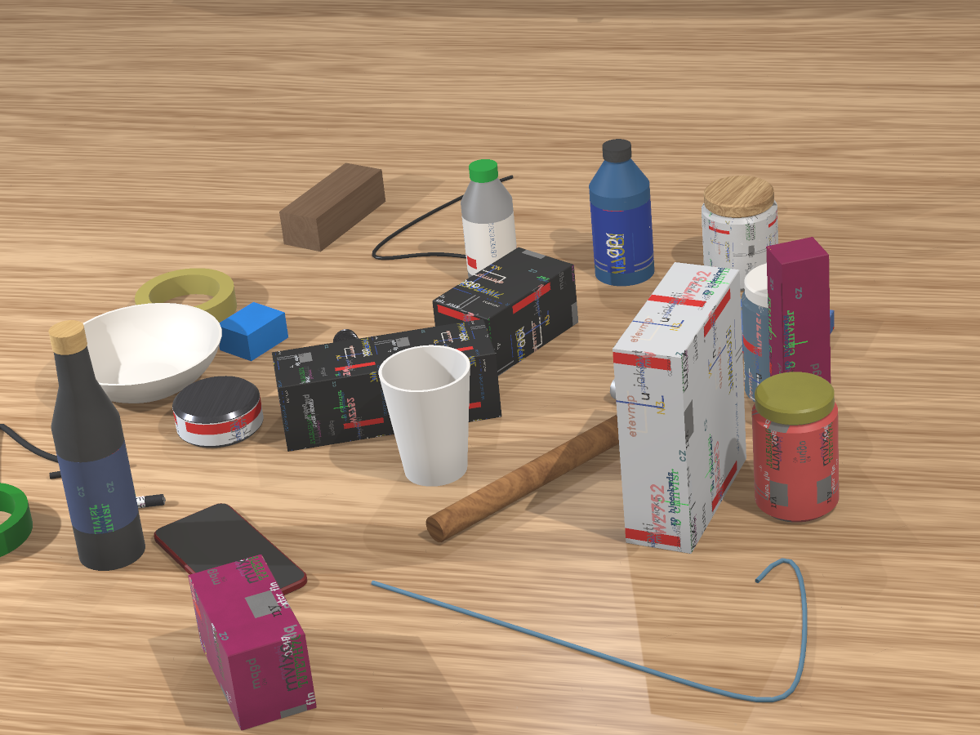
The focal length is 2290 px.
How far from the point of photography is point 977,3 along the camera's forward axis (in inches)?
117.91

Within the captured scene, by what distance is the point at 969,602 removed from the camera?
74.34 inches

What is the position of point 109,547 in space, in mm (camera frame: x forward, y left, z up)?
(2025, 337, -159)

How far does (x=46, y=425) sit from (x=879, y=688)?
0.90 meters

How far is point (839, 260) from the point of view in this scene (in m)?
2.42

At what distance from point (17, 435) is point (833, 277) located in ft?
2.79

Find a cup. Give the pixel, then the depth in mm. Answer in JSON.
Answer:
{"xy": [429, 411], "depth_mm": 2057}

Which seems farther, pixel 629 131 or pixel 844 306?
pixel 629 131

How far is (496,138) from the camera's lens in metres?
2.76

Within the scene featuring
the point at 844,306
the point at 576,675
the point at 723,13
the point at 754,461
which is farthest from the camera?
the point at 723,13

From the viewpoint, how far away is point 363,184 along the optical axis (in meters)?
2.59

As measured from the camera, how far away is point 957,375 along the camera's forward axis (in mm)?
2198

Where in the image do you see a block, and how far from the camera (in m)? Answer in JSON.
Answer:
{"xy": [332, 207], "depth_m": 2.545}

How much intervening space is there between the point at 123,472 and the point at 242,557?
128mm

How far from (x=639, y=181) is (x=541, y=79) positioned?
22.46 inches

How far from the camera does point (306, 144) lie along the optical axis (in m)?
2.79

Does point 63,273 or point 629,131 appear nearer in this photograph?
point 63,273

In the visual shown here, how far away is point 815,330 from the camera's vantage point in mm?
2070

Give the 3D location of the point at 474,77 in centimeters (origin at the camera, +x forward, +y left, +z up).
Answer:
(292.7, 2.0, 37.0)
